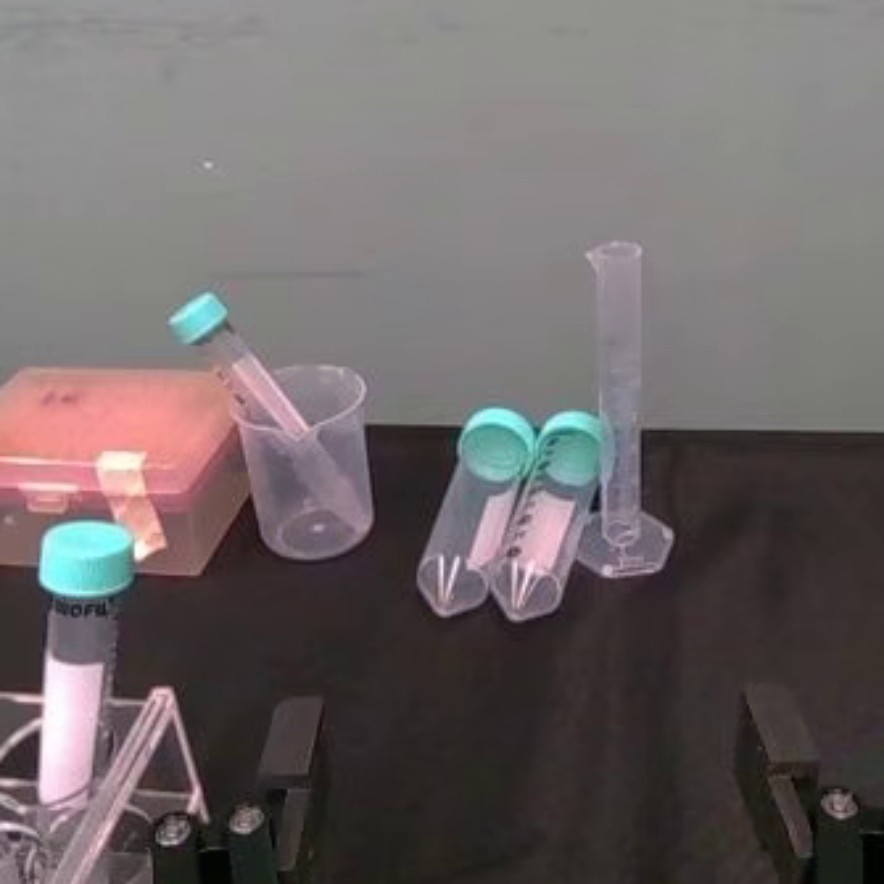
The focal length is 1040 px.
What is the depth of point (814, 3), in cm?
65.2
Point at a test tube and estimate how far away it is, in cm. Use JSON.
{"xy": [494, 449], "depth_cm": 47.0}
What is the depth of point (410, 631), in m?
0.40
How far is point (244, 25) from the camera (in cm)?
72.7
